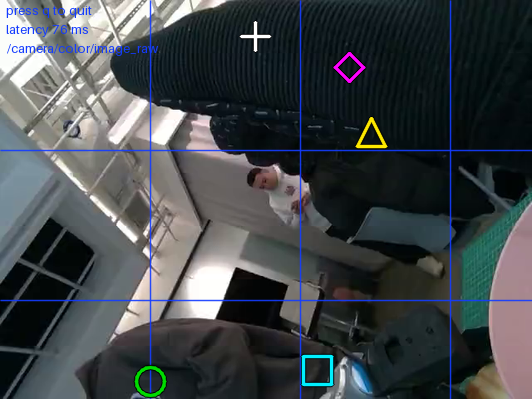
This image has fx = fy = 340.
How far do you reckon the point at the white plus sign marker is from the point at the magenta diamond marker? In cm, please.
2.0
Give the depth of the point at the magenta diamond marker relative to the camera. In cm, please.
6.0
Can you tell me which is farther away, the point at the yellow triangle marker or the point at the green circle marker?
point at the green circle marker
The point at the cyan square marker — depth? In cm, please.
74.4
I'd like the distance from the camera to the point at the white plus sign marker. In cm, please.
6.6
